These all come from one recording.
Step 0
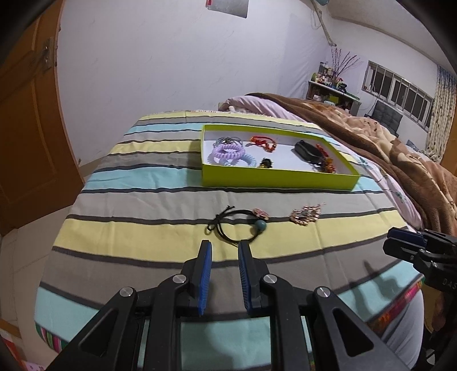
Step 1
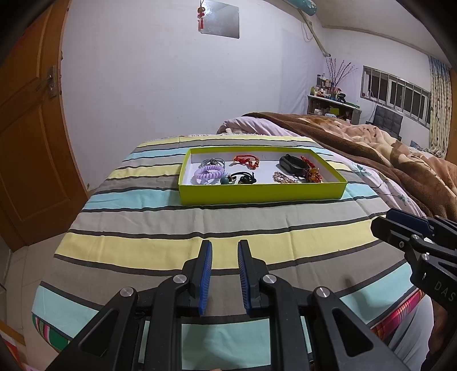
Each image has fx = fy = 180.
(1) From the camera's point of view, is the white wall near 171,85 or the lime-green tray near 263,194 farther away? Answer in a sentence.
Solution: The white wall is farther.
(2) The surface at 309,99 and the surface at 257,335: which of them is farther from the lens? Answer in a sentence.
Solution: It's the surface at 309,99.
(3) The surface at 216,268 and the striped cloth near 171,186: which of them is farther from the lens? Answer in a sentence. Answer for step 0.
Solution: I think the striped cloth near 171,186.
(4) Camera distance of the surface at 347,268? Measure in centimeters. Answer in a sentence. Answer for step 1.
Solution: It's roughly 15.8 cm from the lens.
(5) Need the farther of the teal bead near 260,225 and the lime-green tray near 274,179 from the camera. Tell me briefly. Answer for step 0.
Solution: Farther: the lime-green tray
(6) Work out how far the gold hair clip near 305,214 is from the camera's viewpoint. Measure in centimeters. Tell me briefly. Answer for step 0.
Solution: About 21.3 cm.
